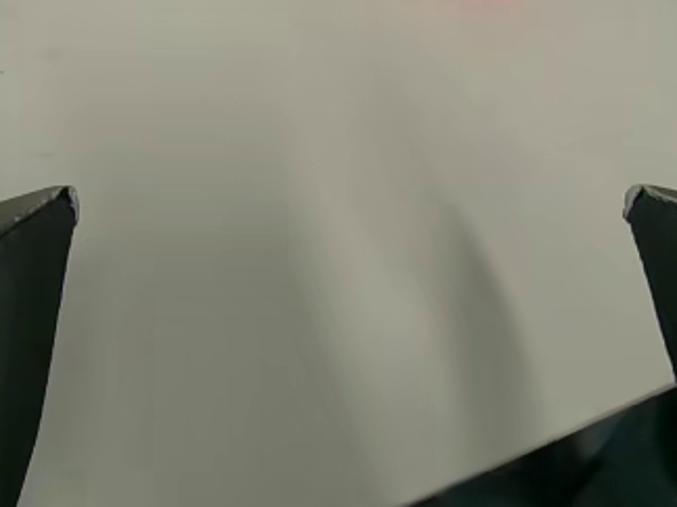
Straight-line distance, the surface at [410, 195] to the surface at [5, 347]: 102 mm.
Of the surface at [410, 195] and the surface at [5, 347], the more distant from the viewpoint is the surface at [410, 195].
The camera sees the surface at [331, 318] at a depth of 155 mm.
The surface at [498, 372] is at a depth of 160 mm.
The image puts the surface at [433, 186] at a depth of 168 mm.
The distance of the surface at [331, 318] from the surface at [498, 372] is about 33 mm.
